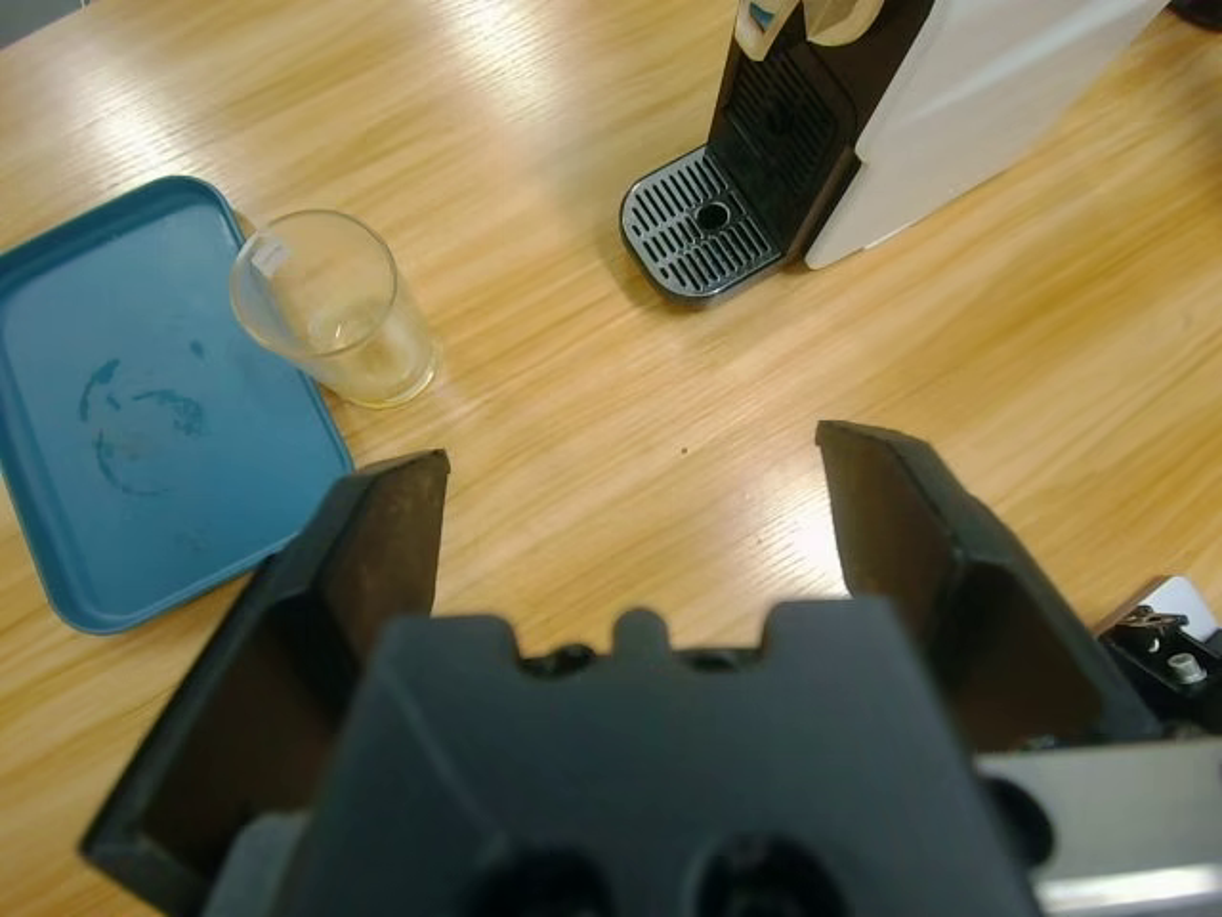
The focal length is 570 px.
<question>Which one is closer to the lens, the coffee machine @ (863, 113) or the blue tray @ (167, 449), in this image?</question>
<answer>coffee machine</answer>
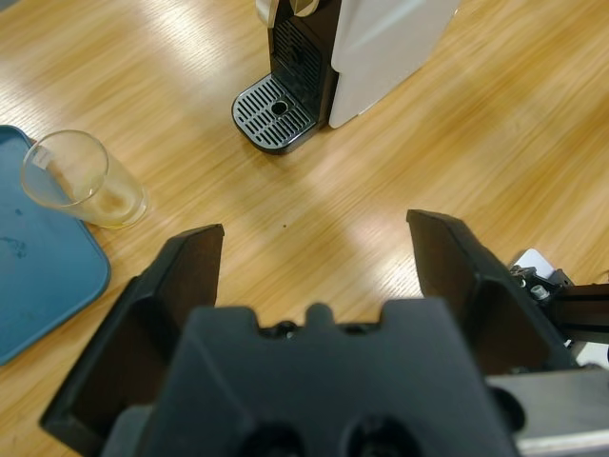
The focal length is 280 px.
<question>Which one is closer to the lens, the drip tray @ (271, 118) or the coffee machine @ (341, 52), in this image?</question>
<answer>coffee machine</answer>
